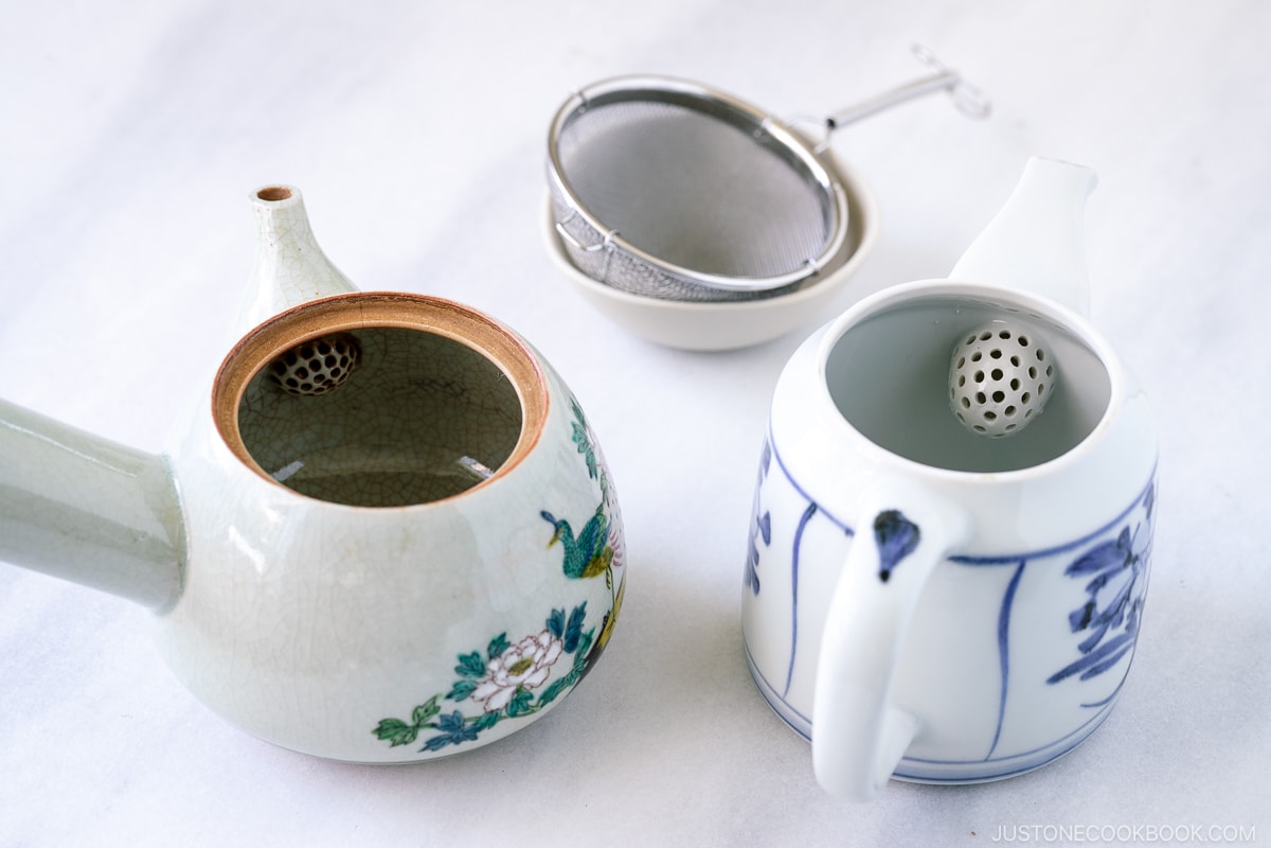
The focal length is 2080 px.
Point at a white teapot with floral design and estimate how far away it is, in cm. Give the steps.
Pixel: (955, 515)
Endpoints: (870, 795), (1037, 159)
Span in pixels = sqrt((1037 - 870)**2 + (795 - 159)**2) = 658 px
True span ~ 14.3 cm
Depth = focal length * true span / span in pixels = 2080 * 14.3 / 658 = 45.2 cm
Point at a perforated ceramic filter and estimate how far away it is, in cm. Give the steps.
Pixel: (999, 380)
Endpoints: (984, 435), (1013, 324)
Span in pixels = sqrt((1013 - 984)**2 + (435 - 324)**2) = 115 px
True span ~ 2.7 cm
Depth = focal length * true span / span in pixels = 2080 * 2.7 / 115 = 48.8 cm
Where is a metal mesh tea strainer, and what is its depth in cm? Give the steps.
Pixel: (704, 186)
Endpoints: (552, 201), (986, 113)
Span in pixels = sqrt((986 - 552)**2 + (201 - 113)**2) = 443 px
True span ~ 13.8 cm
Depth = focal length * true span / span in pixels = 2080 * 13.8 / 443 = 64.8 cm
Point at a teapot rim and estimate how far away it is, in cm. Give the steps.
Pixel: (381, 317)
Endpoints: (218, 368), (541, 368)
Span in pixels = 541 - 218 = 323 px
True span ~ 7.4 cm
Depth = focal length * true span / span in pixels = 2080 * 7.4 / 323 = 47.7 cm
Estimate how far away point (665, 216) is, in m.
0.65
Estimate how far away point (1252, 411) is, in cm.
59.3
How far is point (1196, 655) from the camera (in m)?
0.52
